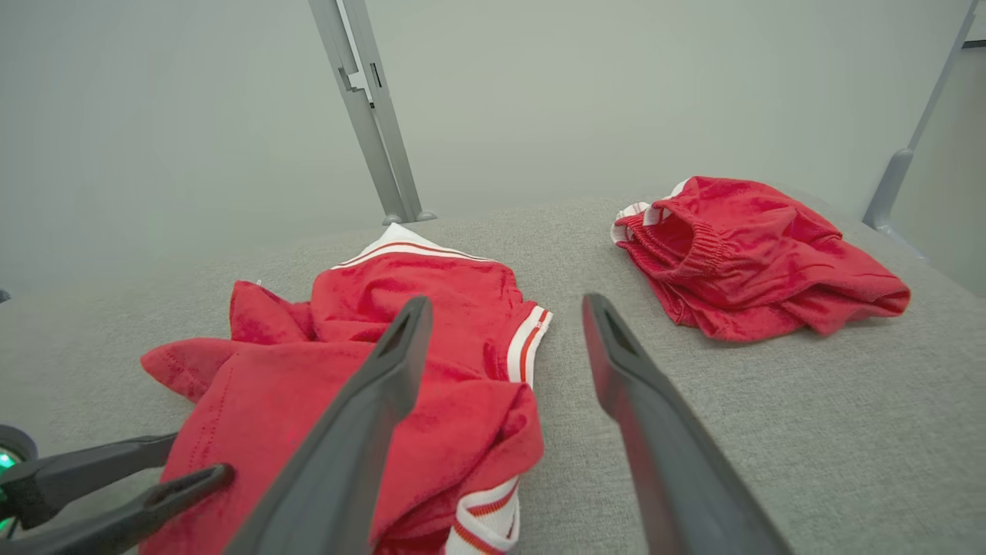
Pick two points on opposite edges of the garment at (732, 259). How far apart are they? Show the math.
True size: about 17.8 cm
Opposite edges: (628, 207), (853, 320)
Apparent size = sqrt((853 - 628)^2 + (320 - 207)^2) = 252 px
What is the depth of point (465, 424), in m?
0.153
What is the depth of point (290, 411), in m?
0.175
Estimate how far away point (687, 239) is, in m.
0.272
